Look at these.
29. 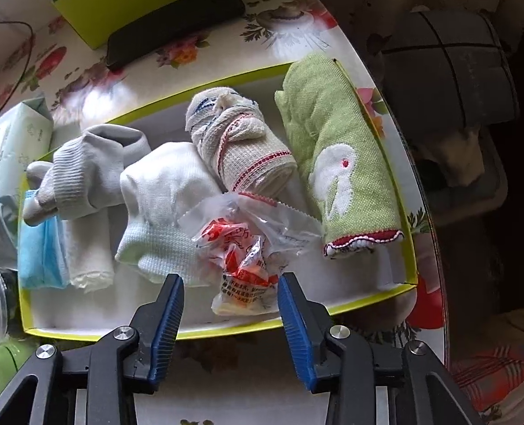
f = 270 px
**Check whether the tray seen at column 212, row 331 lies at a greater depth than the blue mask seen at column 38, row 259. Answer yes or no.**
No.

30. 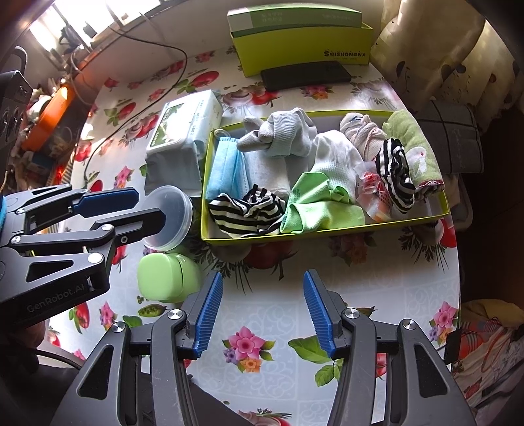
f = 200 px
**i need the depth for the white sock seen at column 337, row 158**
0.185 m.

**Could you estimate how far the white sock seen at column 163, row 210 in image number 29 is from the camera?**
0.137 m.

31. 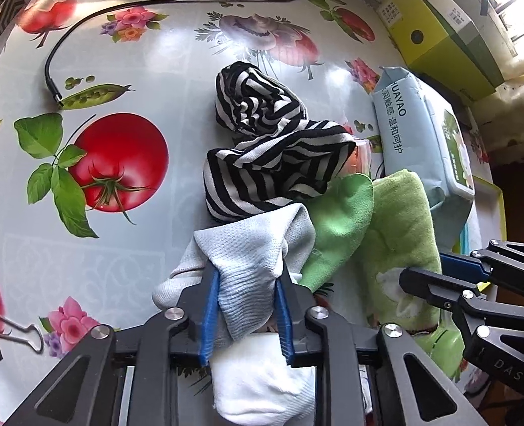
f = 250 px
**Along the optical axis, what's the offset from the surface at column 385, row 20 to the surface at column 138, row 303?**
-0.164 m.

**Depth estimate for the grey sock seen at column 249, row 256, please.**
0.110 m.

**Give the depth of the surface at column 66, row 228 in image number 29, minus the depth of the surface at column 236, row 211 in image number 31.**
0.033 m.

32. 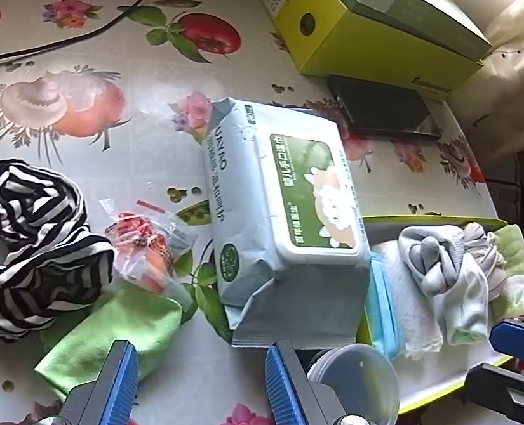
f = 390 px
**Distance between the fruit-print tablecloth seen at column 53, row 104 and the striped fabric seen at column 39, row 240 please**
0.129 m.

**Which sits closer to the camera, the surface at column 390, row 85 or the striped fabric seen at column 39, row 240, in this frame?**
The striped fabric seen at column 39, row 240.

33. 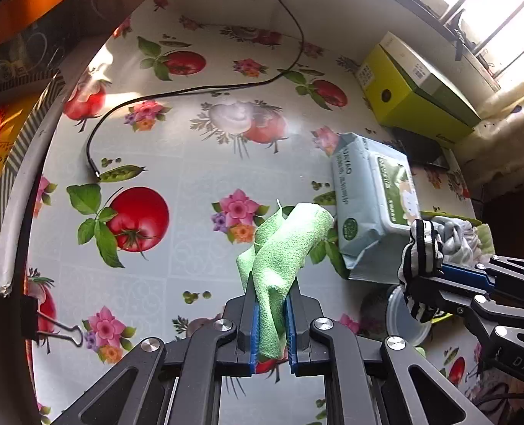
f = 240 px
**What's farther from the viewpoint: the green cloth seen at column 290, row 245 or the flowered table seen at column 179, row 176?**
The flowered table.

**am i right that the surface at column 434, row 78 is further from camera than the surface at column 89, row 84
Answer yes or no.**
Yes.

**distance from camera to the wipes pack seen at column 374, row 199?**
0.217 m.

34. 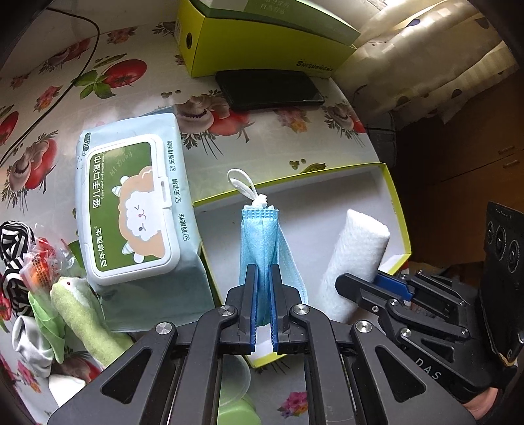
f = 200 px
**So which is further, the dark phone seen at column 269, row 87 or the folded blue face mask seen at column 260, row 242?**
The dark phone.

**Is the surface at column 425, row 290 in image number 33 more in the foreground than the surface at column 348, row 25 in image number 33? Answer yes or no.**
Yes.

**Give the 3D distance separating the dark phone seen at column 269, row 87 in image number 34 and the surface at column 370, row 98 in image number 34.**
0.291 m.

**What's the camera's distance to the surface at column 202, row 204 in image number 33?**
0.234 m.

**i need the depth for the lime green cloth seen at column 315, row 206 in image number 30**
0.187 m.

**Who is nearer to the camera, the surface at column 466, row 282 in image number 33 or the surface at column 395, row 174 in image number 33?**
The surface at column 466, row 282 in image number 33.

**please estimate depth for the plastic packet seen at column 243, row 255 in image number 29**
0.132 m.

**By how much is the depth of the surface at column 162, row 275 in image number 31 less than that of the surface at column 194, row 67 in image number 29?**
0.081 m.

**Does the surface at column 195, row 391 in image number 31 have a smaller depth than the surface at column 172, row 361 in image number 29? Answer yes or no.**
Yes.

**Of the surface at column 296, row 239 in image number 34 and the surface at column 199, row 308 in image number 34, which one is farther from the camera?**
The surface at column 296, row 239 in image number 34.

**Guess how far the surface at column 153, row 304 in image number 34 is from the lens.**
0.119 m.

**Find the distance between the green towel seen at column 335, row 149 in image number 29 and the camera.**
0.125 m.

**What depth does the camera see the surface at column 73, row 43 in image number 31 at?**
0.122 m.

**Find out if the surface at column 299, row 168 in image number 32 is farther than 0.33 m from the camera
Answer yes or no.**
No.

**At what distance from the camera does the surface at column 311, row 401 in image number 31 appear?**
0.122 m.

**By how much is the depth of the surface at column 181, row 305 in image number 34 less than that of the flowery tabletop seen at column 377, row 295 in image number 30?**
0.051 m.

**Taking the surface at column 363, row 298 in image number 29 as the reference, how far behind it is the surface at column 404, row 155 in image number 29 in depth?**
0.030 m.

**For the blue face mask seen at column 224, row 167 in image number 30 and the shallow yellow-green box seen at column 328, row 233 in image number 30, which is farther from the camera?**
The blue face mask.

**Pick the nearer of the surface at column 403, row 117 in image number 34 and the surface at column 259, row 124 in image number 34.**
The surface at column 259, row 124 in image number 34.

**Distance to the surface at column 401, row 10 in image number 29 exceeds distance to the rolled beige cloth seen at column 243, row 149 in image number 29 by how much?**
0.097 m.

